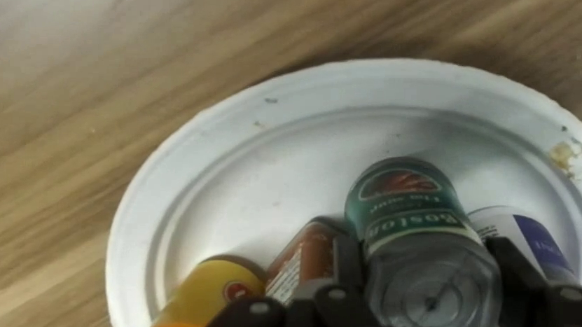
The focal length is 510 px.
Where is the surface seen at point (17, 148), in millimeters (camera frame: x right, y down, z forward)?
(-106, -6, 210)

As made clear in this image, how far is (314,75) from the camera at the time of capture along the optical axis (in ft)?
0.532

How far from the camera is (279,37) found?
7.11 inches

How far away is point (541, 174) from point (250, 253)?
0.123 metres

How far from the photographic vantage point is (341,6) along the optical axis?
174 mm

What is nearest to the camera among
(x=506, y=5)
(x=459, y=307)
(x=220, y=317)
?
(x=220, y=317)

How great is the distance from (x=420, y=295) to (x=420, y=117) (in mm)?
63

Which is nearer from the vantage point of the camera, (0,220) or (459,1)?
(459,1)

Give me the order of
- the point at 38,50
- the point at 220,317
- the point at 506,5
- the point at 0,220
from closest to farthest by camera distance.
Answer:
the point at 220,317 < the point at 506,5 < the point at 38,50 < the point at 0,220

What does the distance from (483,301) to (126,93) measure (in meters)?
0.143

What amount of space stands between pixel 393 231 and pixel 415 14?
0.073m

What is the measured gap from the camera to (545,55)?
176 mm

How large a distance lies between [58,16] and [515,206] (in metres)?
0.183

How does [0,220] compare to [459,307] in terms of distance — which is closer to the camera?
[459,307]

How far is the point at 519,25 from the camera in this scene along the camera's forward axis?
0.172 m

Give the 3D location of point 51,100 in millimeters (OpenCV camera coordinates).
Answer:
(-88, -23, 199)

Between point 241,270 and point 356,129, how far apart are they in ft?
0.255

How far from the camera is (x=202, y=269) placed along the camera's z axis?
21.3 cm

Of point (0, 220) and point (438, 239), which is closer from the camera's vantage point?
point (438, 239)

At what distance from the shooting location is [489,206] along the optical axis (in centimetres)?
20.5

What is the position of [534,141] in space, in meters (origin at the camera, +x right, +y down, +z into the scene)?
(0.083, -0.008, 0.170)

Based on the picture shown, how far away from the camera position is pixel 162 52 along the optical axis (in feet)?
0.613

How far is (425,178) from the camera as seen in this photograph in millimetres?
183
